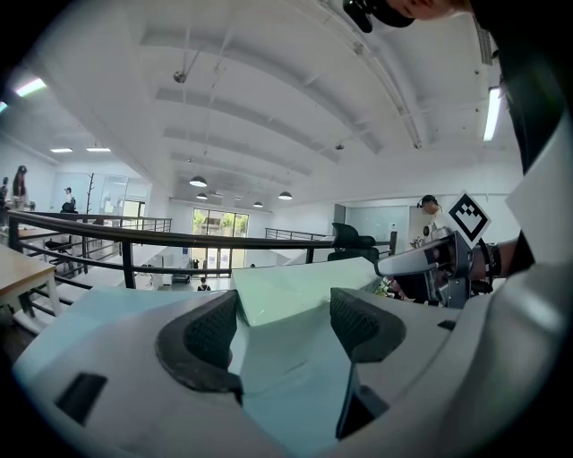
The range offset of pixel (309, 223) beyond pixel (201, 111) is 3.44 metres.
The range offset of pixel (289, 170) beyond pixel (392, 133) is 2.99 metres.
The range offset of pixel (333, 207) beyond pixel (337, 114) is 2.82 metres.
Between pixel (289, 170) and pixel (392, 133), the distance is 3.90 metres.
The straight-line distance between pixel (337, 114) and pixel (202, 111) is 3.23 metres.
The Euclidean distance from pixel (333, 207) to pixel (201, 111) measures 5.29 metres.
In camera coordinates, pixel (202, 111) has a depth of 2.47 metres.
